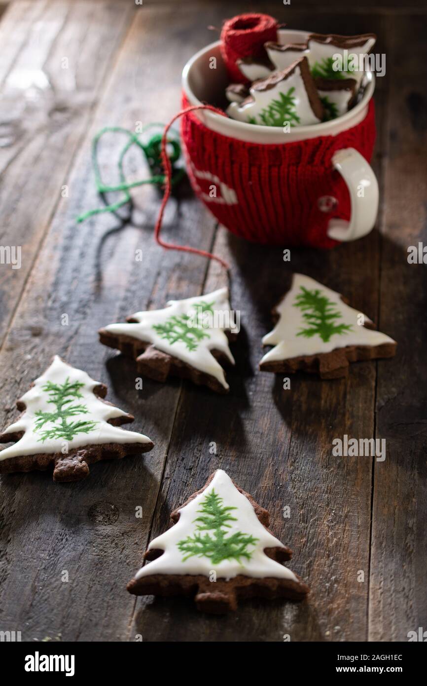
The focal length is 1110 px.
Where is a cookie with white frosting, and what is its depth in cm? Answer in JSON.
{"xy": [218, 553], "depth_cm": 49.8}
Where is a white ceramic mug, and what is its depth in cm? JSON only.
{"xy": [277, 138], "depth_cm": 57.1}
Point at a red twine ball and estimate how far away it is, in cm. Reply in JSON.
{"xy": [245, 40], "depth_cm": 59.4}
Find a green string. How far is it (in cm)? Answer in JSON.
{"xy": [151, 160], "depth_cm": 68.3}
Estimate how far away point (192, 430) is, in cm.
55.6
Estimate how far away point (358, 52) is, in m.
0.577
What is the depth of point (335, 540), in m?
0.514
